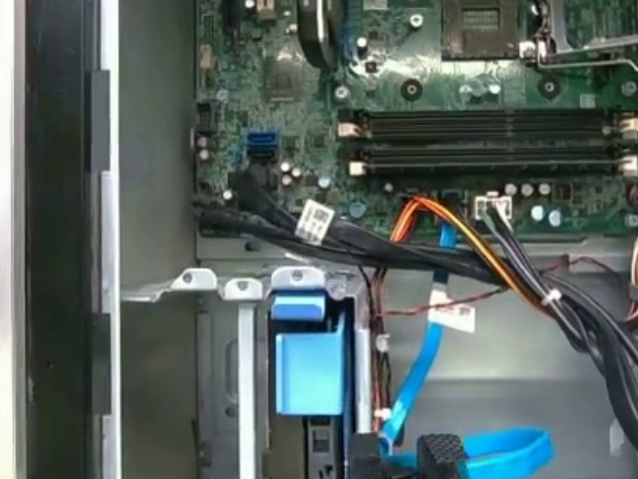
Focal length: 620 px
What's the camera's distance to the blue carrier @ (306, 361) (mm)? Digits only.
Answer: 200
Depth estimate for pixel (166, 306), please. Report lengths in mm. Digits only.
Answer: 311
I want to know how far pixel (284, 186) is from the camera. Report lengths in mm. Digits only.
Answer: 340
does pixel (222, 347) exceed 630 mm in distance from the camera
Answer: No.
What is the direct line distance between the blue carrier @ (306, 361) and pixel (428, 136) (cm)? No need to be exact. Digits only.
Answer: 17
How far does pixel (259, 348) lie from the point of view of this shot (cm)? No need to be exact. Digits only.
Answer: 21
